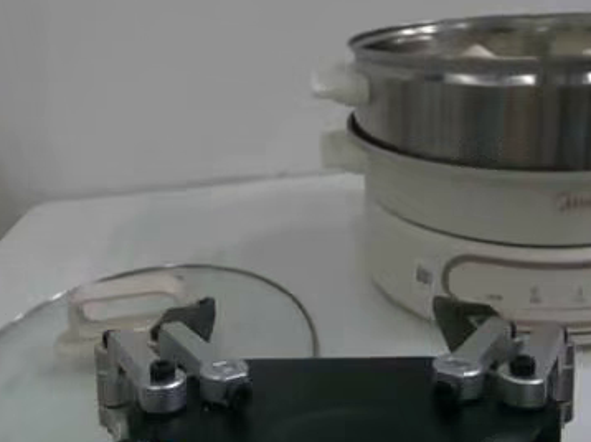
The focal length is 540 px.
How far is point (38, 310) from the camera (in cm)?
50.7
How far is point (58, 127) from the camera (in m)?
0.750
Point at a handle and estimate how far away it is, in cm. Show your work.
Position in the image: (337, 83)
Edges: (312, 84), (367, 84)
Size in the image = 367 − 312 = 55 px
Actual size ≈ 4.4 cm
Depth = focal length × actual size ÷ size in the image = 540 × 4.4 ÷ 55 = 43.2 cm
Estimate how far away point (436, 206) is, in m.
0.399
